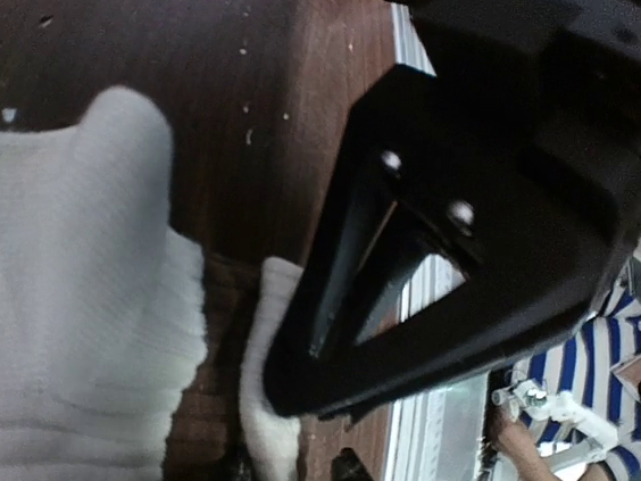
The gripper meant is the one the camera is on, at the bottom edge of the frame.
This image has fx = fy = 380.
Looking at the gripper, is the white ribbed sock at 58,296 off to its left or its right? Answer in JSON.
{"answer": "left"}
